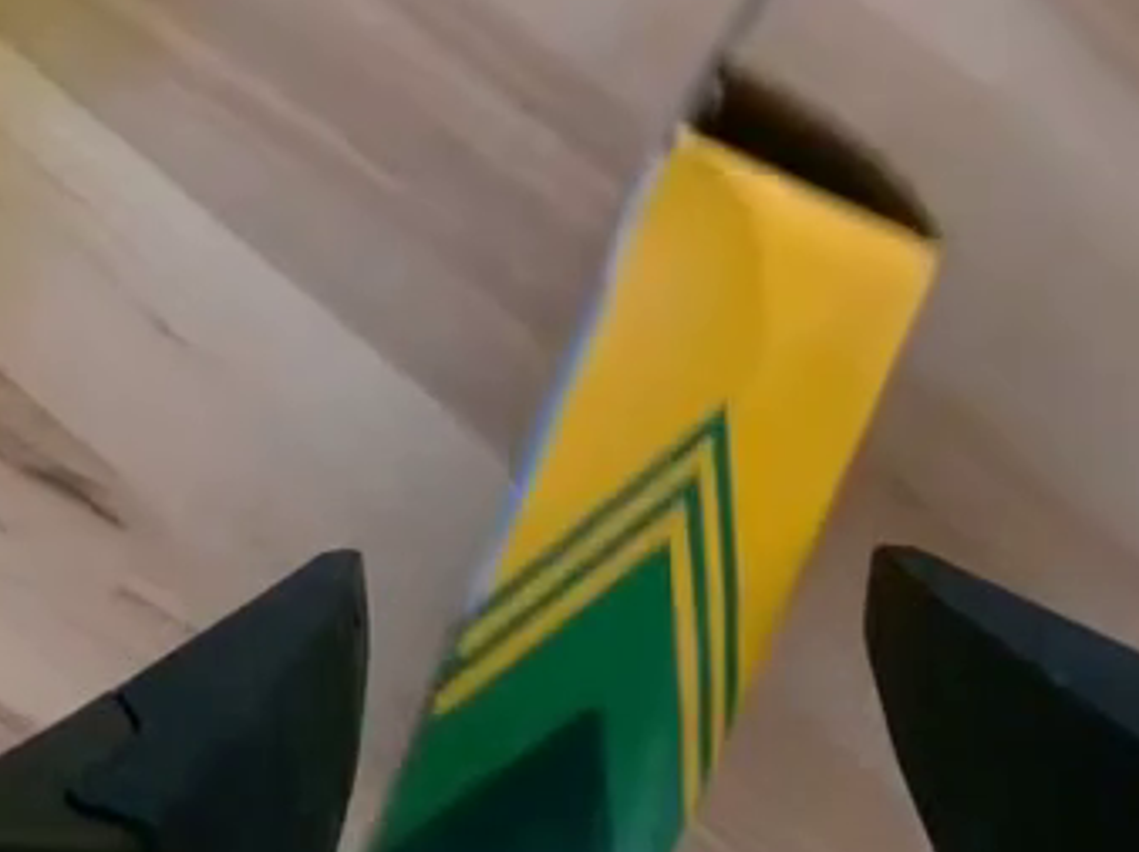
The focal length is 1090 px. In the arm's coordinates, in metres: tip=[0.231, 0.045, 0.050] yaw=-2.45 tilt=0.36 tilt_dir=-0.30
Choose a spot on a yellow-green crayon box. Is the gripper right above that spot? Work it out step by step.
Yellow-green crayon box: pixel (729, 439)
Where the gripper would land: (634, 593)
Error right in the image ~ 0.010 m
Error up in the image ~ 0.017 m
Image right, in the arm's axes = (cos(yaw), sin(yaw)) = (cos(-2.45), sin(-2.45)) = (-0.770, -0.638)
Image up, in the arm's axes = (-sin(yaw), cos(yaw)) = (0.638, -0.770)
Move = error right * image right + error up * image up = 0.010 * (-0.770, -0.638) + 0.017 * (0.638, -0.770) = (0.003, -0.019) m
New position = tip + move = (0.231, 0.045) + (0.003, -0.019) = (0.234, 0.026) m
Distance to move = sqrt(0.003**2 + (-0.019)**2) = 0.019 m
Lined up (within 0.02 m)? 0.019 < 0.02, so yes
